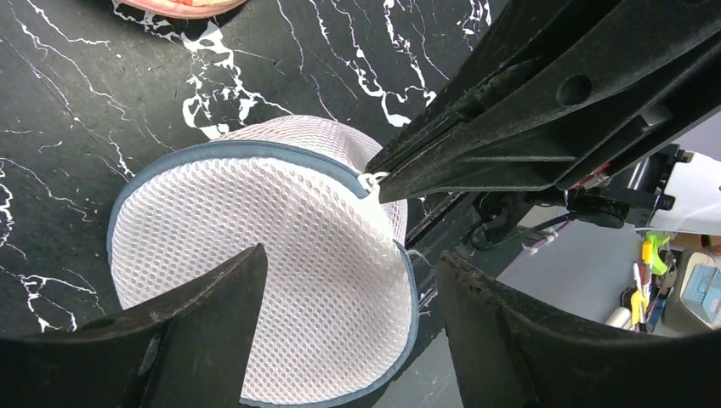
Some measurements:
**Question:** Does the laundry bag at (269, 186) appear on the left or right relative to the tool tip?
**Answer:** To line up with the laundry bag at (269, 186), the gripper must shift left.

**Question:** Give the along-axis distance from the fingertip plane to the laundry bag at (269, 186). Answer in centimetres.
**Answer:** Along the gripper's pointing direction, the laundry bag at (269, 186) lies ahead of the fingertips by 1.3 cm.

